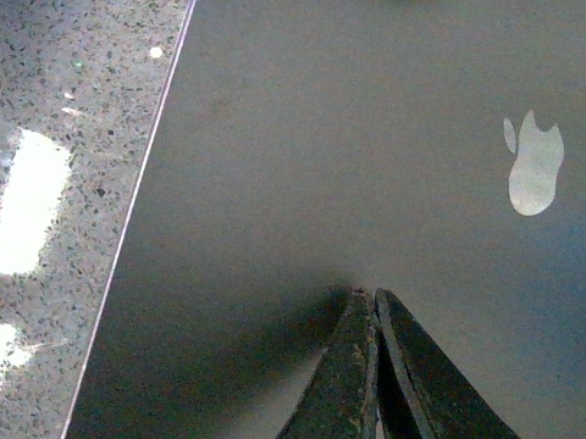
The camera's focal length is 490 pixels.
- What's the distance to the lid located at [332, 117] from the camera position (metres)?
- Close to 0.099 m.
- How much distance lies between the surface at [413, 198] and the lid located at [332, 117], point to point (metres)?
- My estimate is 0.028 m.
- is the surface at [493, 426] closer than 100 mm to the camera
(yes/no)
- yes
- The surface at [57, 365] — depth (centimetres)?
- Its depth is about 21.6 cm.
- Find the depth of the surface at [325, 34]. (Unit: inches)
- It's about 3.9 in away.
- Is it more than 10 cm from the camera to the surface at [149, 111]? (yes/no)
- yes
